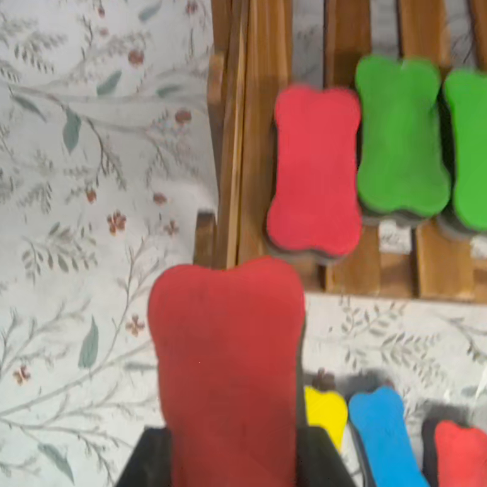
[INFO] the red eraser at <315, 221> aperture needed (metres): 0.033
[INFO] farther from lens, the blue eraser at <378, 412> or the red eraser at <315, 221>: blue eraser
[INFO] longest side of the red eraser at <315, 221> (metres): 0.068
